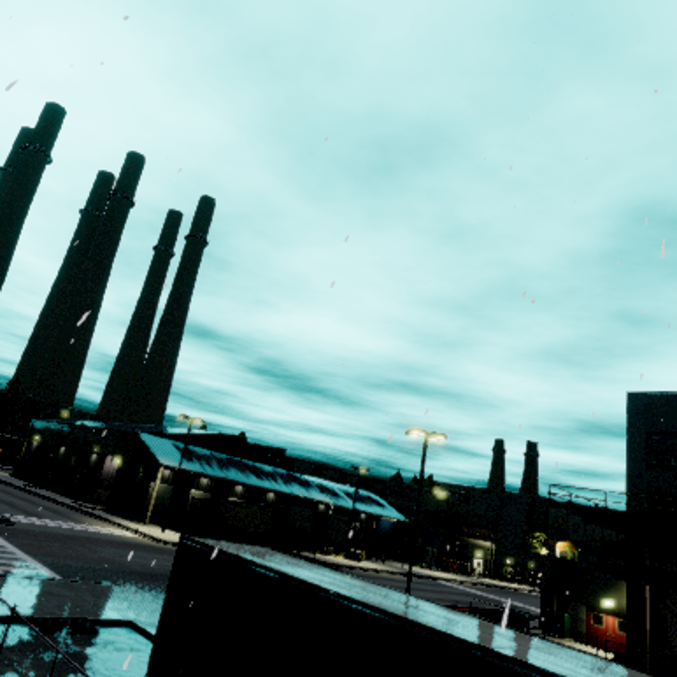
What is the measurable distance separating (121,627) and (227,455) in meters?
45.7

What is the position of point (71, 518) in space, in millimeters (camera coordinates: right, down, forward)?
(-22242, 14818, 45418)

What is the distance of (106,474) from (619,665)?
57852 millimetres

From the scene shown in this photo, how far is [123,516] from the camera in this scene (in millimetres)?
54285

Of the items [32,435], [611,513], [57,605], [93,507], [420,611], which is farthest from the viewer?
[32,435]

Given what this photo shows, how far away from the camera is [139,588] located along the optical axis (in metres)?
25.5

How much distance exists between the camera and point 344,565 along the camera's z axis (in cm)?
5716

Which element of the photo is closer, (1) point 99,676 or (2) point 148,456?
(1) point 99,676

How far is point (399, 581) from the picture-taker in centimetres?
5640

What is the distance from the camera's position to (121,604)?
68.3 ft

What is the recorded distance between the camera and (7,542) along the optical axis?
28.7 meters

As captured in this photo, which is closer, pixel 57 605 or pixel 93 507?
pixel 57 605

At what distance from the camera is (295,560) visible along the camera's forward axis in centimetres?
1347

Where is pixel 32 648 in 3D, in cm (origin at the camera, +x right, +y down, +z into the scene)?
(-864, 865, 1560)

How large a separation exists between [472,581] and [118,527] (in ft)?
156

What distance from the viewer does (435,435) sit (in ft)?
109

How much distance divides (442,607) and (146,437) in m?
49.7

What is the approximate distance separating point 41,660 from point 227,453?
163 ft

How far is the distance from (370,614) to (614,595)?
126 ft

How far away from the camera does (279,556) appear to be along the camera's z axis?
13432mm

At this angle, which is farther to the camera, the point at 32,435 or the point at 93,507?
the point at 32,435

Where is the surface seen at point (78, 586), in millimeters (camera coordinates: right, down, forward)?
(-10301, 9698, 21804)

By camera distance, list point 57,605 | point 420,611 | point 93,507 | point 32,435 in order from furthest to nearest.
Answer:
point 32,435 → point 93,507 → point 57,605 → point 420,611
